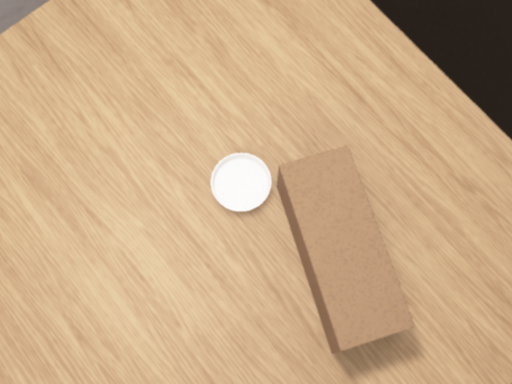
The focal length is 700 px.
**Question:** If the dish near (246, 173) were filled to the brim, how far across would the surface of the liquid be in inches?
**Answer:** approximately 2.8 inches

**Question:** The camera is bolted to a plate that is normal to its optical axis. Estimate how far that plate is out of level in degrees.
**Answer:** approximately 14 deg

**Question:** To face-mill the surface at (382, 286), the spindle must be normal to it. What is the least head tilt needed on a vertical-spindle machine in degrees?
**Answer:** approximately 0 deg

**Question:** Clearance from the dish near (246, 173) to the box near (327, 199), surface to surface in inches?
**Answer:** approximately 0.3 inches

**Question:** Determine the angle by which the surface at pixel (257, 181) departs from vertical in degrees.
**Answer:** approximately 90 deg

